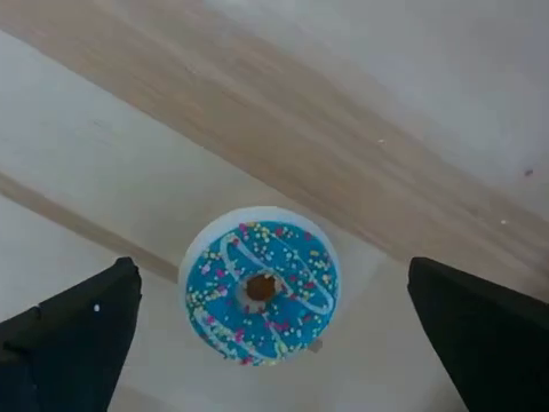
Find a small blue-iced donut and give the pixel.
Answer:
(262, 287)

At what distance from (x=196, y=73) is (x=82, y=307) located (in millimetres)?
63

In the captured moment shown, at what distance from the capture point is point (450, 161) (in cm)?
11.1

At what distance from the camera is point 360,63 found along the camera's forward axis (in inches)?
3.97

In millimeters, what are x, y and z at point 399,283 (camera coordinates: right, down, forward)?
(38, 24, 118)

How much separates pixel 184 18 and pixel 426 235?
9.1 cm

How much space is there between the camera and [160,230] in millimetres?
104

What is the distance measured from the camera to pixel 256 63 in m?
0.097

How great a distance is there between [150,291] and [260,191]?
0.145 feet

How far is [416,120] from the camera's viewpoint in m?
0.107

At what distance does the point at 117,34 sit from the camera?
90mm

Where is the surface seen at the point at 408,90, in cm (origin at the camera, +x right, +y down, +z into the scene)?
(3.6, -3.1, 10.4)

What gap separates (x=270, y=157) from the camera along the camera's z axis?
0.339ft

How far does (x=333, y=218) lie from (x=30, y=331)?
80 mm

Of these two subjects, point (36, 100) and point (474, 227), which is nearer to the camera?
point (36, 100)

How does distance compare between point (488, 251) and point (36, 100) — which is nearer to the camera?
point (36, 100)

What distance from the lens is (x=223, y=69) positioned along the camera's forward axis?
0.096m
